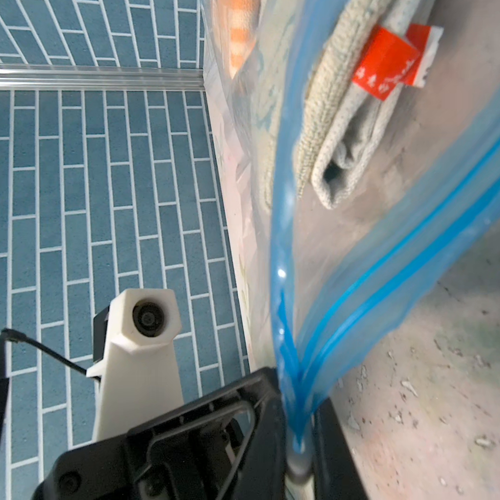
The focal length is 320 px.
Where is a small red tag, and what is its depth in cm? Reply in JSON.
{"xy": [389, 59], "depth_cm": 9.0}
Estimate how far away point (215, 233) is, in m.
0.67
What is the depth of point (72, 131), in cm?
65.9
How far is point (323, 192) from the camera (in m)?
0.12
